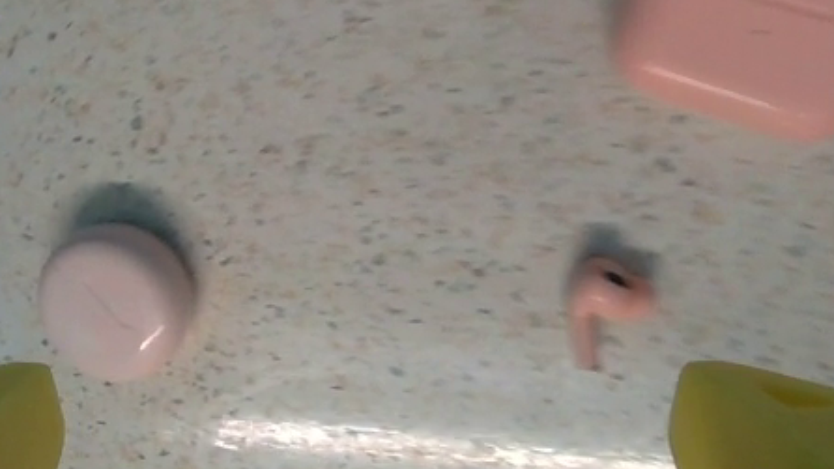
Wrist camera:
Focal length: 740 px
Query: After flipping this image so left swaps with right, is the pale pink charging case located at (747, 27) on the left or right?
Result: left
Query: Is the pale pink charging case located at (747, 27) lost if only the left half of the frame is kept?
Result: yes
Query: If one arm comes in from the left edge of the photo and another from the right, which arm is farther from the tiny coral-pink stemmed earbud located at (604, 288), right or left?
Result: left
